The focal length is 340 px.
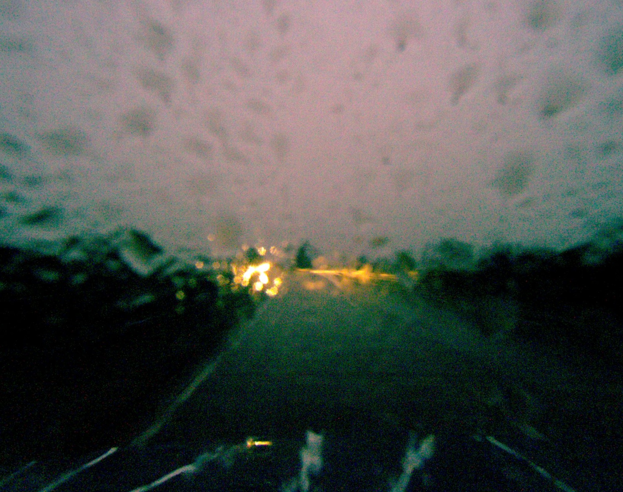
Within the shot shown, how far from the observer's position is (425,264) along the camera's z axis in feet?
193

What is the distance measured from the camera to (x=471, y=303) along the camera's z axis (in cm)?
1125

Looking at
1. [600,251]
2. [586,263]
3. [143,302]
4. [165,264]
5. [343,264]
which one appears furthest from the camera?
[165,264]

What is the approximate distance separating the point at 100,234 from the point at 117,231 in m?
4.83

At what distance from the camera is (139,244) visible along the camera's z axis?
63114 millimetres

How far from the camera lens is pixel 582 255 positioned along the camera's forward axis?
24915 mm

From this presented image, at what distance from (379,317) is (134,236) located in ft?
205

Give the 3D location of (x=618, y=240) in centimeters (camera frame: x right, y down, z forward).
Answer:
(2510, -43, 2751)

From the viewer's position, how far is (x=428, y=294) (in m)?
15.3

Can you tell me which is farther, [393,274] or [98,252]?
[98,252]

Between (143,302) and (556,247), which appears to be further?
(556,247)

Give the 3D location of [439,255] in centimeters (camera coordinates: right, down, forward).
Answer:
(2252, 177, 5935)

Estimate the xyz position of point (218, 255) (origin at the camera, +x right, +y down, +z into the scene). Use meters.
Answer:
(-2.70, 0.30, 9.89)

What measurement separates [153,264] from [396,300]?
60.4 metres

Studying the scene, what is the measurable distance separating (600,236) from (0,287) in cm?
4340

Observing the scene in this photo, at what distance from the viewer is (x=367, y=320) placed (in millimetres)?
9515

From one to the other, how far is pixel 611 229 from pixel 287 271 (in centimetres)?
3594

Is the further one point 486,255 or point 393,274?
point 486,255

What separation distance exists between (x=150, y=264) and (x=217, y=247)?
7239 centimetres

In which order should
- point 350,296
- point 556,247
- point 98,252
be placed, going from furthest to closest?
point 98,252 > point 556,247 > point 350,296

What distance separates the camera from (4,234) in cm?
2049

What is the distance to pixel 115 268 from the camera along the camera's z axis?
6110cm

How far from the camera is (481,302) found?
1183 centimetres
